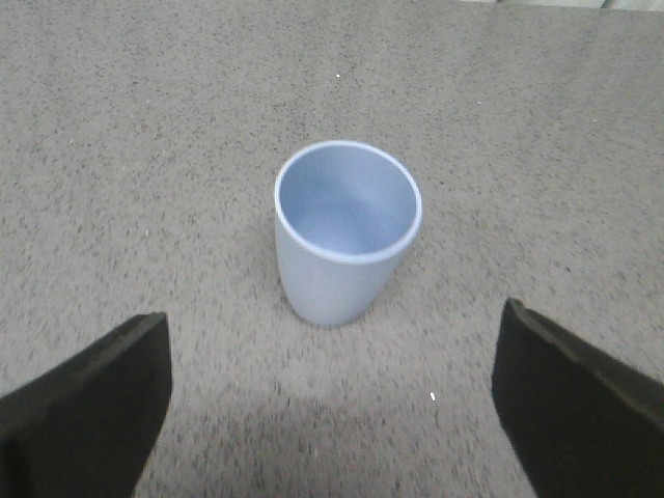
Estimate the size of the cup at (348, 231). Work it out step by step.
Physical size ≈ 11.1 cm
Endpoints: (346, 141), (351, 319)
Size in pixels = √((351 - 346)² + (319 - 141)²) = 178 px
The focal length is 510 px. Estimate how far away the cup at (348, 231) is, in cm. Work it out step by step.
Depth = focal length × physical size / size in pixels = 510 × 11.1 / 178 = 31.8 cm
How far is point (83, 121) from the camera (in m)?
0.407
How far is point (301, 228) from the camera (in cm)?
32.8
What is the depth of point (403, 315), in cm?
34.5
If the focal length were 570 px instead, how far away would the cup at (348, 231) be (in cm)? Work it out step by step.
Depth = focal length × physical size / size in pixels = 570 × 11.1 / 178 = 35.5 cm
